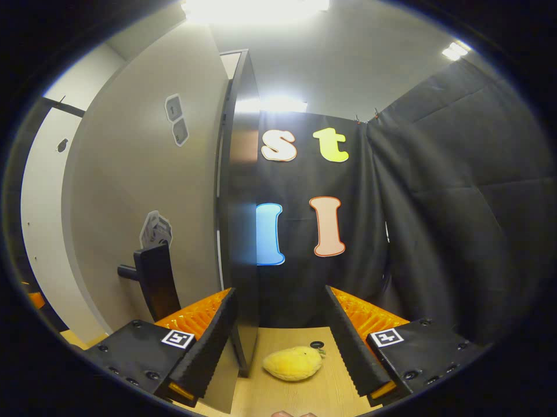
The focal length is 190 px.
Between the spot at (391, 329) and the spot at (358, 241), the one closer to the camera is the spot at (391, 329).
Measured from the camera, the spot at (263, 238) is 0.759 m away.
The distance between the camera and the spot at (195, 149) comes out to 0.218 m.
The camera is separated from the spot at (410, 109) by 0.616 m.
